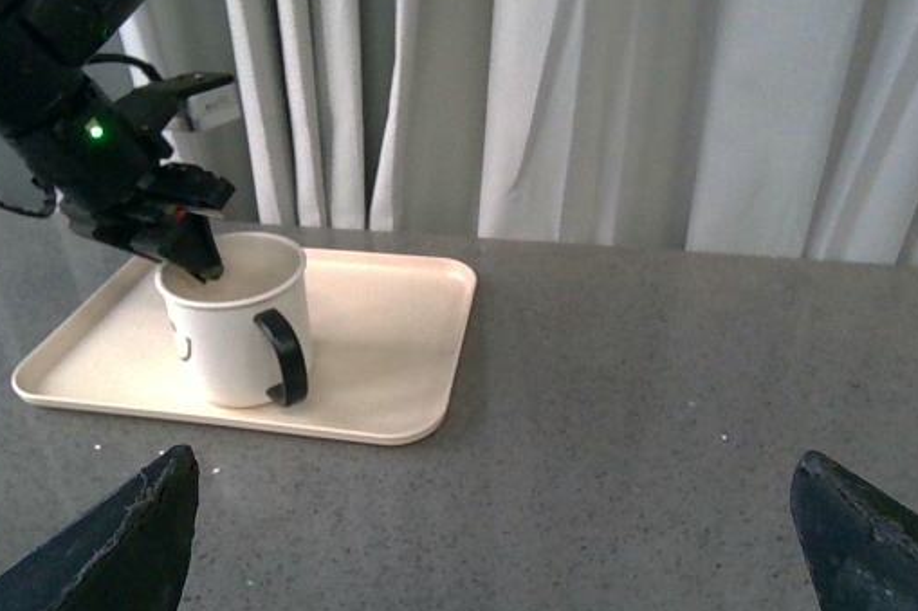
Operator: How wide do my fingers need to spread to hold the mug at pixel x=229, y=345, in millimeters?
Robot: 83 millimeters
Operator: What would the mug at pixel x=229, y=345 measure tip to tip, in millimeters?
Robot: 125 millimeters
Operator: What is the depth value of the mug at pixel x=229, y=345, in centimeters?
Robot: 43.3 centimeters
